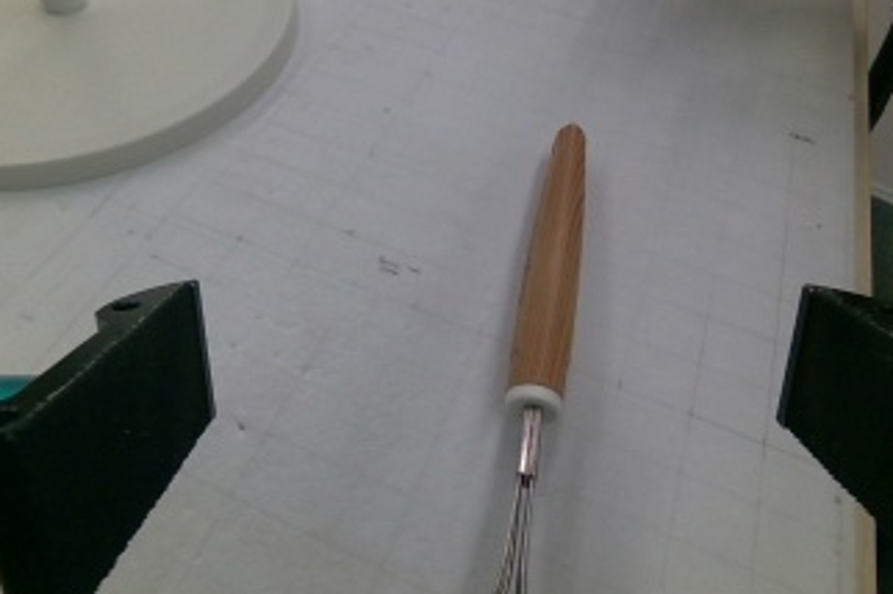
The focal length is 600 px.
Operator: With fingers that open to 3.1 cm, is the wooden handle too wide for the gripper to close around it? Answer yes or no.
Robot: no
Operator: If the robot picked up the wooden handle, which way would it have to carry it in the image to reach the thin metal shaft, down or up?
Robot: down
